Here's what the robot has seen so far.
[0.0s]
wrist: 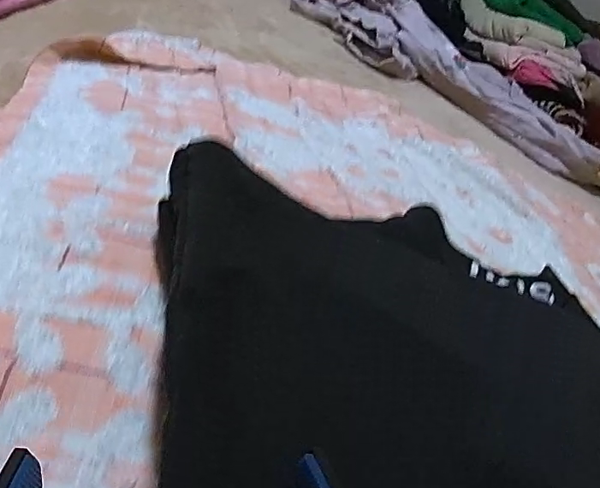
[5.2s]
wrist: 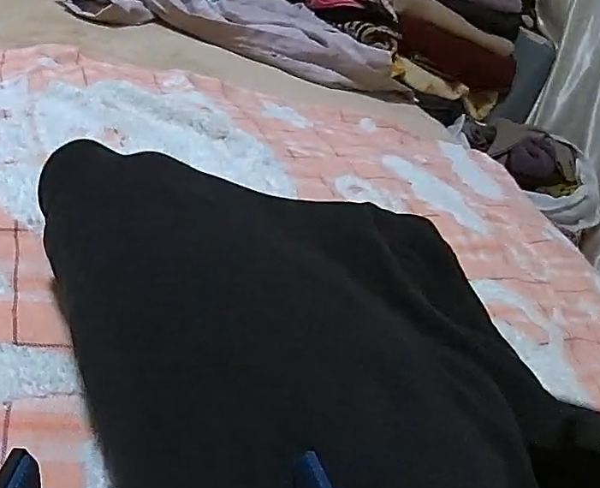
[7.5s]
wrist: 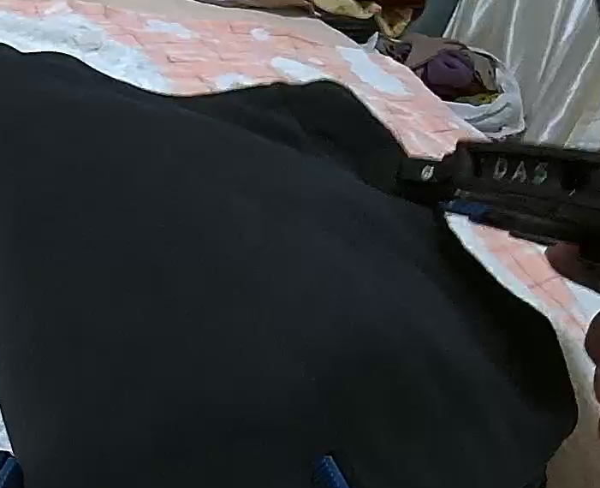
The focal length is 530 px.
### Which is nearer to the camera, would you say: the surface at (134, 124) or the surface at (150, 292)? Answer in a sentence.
When the surface at (134, 124) and the surface at (150, 292) are compared by distance to the camera, the closer is the surface at (150, 292).

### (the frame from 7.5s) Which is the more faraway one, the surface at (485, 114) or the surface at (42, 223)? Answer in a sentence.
Looking at the surface at (485, 114) and the surface at (42, 223), the one further back is the surface at (485, 114).

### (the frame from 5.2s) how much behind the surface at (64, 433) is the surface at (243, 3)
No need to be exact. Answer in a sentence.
Compared with the surface at (64, 433), the surface at (243, 3) is farther from the lens by 73 cm.

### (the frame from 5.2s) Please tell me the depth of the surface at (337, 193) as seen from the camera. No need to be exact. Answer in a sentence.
The z-distance from the camera to the surface at (337, 193) is 42 cm.

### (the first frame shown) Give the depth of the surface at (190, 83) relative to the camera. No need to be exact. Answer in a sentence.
The estimated depth of the surface at (190, 83) from the camera is 43 cm.

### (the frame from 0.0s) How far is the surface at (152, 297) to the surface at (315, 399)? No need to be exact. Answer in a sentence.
A string stretched from the surface at (152, 297) to the surface at (315, 399) would measure 9 cm.

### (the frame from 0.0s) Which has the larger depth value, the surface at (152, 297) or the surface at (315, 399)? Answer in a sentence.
Between the surface at (152, 297) and the surface at (315, 399), the greater distance from the camera belongs to the surface at (152, 297).

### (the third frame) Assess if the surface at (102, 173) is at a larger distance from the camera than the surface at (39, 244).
Yes

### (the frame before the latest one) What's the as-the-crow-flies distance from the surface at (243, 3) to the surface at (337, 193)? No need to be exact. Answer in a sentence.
The distance from the surface at (243, 3) to the surface at (337, 193) is 62 cm.

